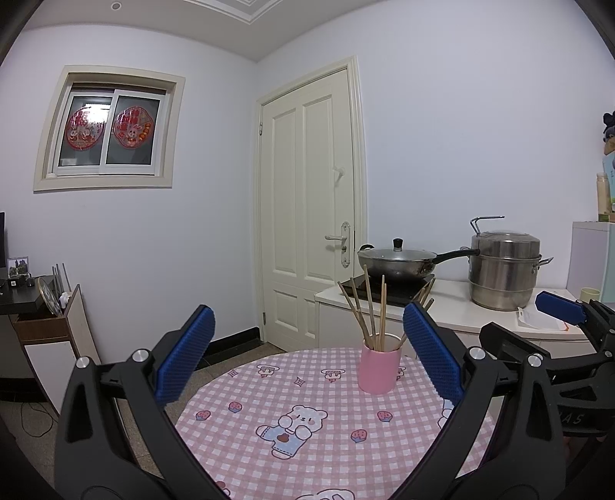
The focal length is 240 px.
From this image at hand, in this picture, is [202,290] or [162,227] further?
[202,290]

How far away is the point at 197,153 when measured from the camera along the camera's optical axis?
1.493 meters

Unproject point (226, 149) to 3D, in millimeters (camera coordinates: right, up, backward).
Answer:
(-639, 677, -1671)

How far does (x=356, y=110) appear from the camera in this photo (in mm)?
1201

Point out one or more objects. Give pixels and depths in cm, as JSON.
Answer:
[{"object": "pink cup", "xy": [379, 369], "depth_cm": 38.4}, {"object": "round table", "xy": [307, 442], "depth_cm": 27.2}]

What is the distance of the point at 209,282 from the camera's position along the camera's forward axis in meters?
1.618

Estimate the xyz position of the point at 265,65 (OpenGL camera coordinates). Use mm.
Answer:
(-396, 1553, -1715)

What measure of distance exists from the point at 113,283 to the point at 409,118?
1.932 m

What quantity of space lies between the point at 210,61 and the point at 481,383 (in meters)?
2.212

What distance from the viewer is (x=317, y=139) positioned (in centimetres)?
141.0

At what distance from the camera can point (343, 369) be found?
0.487 m

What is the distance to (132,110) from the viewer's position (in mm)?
1137

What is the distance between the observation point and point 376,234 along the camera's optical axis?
3.942 feet

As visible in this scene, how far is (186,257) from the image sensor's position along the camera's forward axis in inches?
58.51

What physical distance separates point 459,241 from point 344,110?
0.960 m

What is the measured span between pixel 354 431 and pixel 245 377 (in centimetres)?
27.0

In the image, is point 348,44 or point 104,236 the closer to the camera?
point 104,236

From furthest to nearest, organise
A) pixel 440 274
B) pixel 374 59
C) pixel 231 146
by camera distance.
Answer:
pixel 231 146 > pixel 374 59 > pixel 440 274
